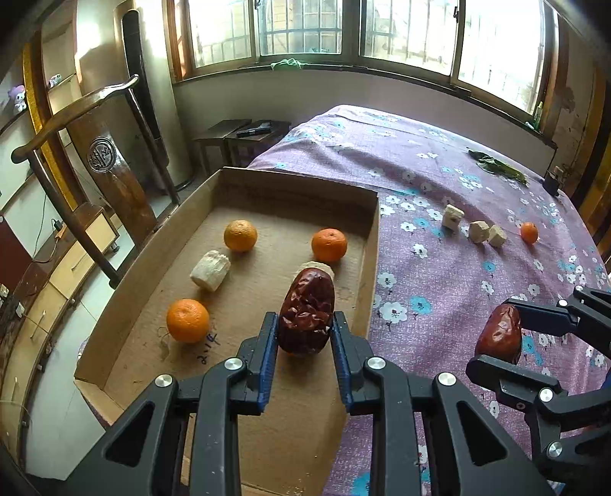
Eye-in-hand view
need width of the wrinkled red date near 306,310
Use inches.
1.0 in.

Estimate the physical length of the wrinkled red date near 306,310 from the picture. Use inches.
1.7 in.

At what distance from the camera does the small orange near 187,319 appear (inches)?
6.1 in.

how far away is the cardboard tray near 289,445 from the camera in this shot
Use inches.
4.9 in.

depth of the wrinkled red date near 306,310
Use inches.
4.2 in.

